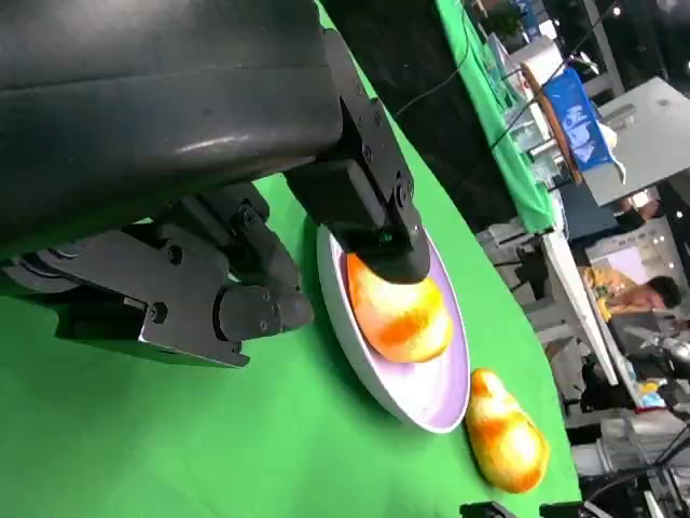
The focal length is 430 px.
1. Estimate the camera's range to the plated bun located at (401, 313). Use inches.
about 10.3 inches
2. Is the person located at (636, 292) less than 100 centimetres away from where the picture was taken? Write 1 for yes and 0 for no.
0
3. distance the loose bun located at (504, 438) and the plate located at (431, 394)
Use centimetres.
about 8.2 centimetres
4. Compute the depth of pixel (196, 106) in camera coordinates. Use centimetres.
about 6.3 centimetres
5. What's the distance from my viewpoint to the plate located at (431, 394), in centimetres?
about 32.1 centimetres
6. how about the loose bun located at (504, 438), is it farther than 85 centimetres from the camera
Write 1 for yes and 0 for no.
0
